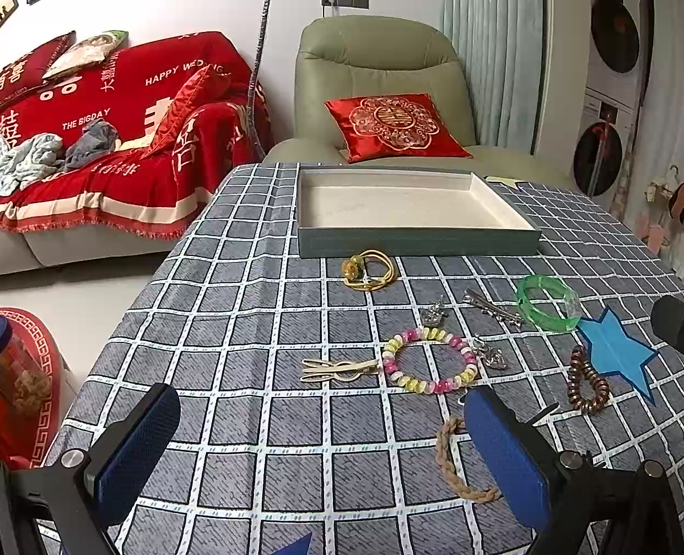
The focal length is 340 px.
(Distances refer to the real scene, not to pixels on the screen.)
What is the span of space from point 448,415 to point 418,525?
0.08 m

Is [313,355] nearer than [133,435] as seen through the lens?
No

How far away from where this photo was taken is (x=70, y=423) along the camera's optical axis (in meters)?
0.17

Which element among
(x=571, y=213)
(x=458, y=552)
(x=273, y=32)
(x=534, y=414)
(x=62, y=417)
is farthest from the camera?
(x=273, y=32)

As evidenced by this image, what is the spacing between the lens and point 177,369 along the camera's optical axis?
0.23m

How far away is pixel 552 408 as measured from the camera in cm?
20.2

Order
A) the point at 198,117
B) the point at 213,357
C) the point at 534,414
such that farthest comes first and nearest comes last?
the point at 198,117 > the point at 213,357 > the point at 534,414

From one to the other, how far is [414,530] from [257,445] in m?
0.10

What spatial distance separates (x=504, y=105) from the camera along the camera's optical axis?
1.19m

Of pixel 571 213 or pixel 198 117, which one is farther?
pixel 198 117

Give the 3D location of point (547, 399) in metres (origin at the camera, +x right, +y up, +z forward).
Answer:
(0.156, -0.089, 0.210)

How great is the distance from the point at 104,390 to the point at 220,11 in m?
1.94

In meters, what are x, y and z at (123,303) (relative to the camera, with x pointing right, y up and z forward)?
(-0.816, -0.091, 1.086)

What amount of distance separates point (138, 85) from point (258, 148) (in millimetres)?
921

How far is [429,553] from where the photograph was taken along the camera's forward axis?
0.13 meters

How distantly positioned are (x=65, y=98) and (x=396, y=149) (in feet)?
5.48

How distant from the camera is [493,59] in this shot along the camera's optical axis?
1158 millimetres

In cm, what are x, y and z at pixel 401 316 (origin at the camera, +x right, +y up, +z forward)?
(5.1, -3.3, 28.4)

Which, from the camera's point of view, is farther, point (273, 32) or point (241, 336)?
point (273, 32)

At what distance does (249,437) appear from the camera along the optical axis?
187mm

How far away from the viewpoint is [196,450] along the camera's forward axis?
17.6 cm

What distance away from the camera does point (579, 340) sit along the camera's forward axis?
261 millimetres

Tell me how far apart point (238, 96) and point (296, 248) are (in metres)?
1.29
